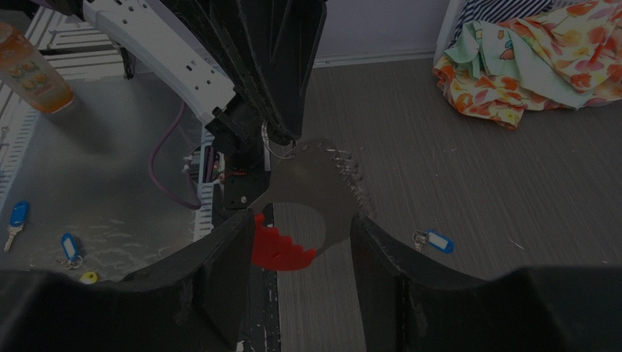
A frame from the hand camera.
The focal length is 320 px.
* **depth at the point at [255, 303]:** 456 millimeters
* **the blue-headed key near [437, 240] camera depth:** 488 millimeters
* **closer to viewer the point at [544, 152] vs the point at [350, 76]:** The point at [544, 152]
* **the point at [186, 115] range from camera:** 631 millimeters
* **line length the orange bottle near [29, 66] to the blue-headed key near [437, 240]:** 753 millimeters
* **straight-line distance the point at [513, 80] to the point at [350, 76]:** 313 millimeters
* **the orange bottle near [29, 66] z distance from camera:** 553 millimeters
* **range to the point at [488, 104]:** 579 millimeters
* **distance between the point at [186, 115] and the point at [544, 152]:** 676 millimeters
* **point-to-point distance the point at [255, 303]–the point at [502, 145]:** 508 millimeters
